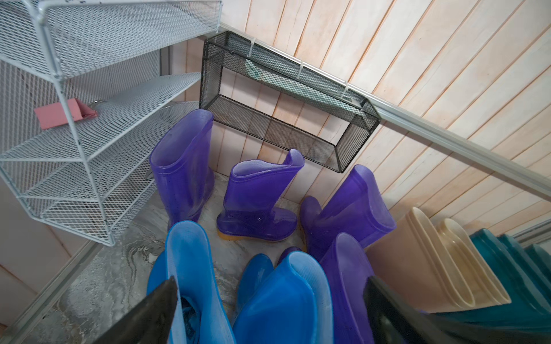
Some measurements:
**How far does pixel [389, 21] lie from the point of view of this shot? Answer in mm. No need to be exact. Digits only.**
380

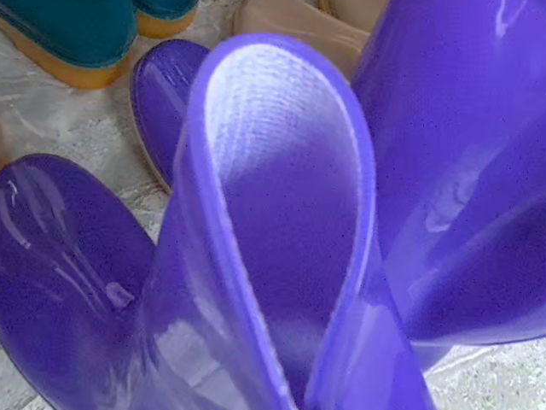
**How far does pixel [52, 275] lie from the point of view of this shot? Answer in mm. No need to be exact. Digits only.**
294

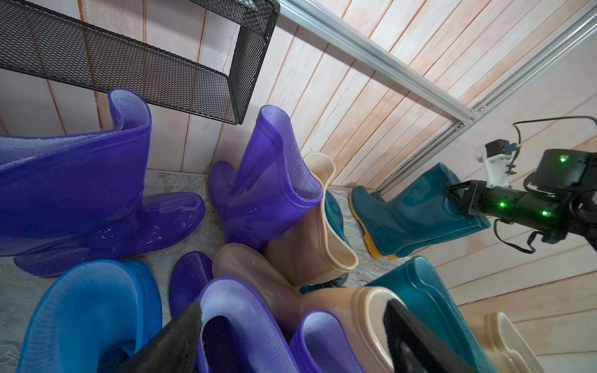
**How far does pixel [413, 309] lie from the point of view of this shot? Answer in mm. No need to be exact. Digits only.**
284

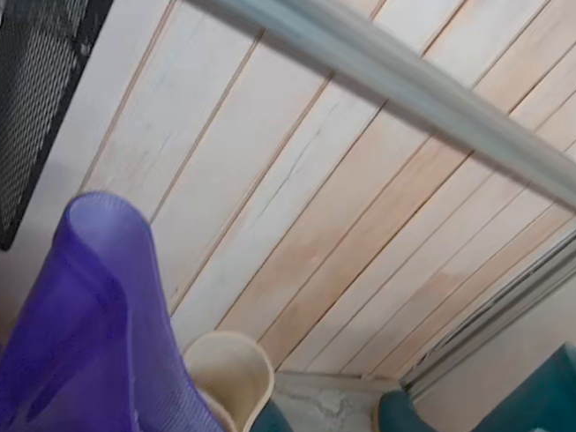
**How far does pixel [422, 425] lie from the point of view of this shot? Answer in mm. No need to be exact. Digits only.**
731

